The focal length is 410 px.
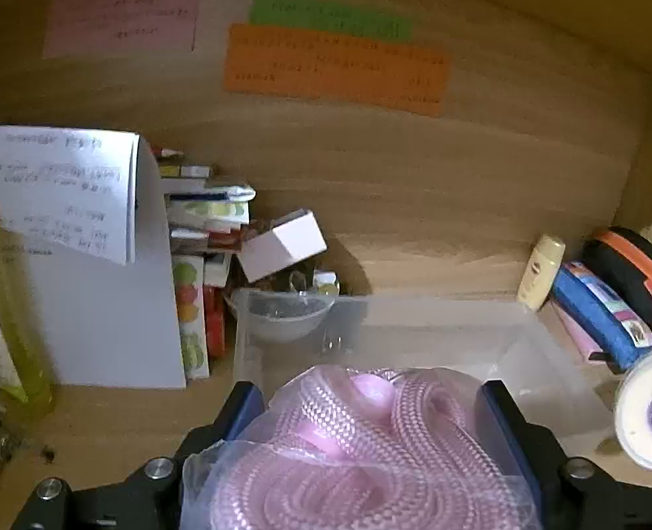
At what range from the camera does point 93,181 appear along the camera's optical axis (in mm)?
179

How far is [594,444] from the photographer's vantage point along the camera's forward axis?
21.7cm

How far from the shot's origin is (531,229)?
0.461 meters

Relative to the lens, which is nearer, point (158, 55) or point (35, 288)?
point (35, 288)

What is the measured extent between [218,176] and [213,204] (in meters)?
0.049

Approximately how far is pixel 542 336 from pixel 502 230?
0.583 feet

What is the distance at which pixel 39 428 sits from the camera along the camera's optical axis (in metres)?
0.240

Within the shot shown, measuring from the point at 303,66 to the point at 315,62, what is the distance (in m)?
0.011

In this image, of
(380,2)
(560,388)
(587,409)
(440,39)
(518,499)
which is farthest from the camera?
(440,39)

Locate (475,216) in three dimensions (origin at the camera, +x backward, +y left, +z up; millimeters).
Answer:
(-438, -170, 57)

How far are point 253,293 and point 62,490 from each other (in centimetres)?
24.2

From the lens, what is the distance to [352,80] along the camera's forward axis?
0.341 meters

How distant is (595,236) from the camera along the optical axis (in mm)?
452

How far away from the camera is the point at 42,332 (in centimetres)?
26.1

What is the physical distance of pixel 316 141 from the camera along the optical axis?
366 mm

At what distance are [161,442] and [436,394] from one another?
236mm

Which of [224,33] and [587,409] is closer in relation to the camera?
[587,409]

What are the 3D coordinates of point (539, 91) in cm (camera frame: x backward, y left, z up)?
(-37.0, -22.8, 19.5)

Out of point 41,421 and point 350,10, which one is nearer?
point 41,421

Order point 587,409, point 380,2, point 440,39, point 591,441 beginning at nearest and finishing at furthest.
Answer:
1. point 591,441
2. point 587,409
3. point 380,2
4. point 440,39

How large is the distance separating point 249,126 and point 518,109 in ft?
0.917

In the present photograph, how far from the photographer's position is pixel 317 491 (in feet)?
0.246

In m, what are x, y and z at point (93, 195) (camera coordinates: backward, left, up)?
(-0.182, 0.121, 0.037)
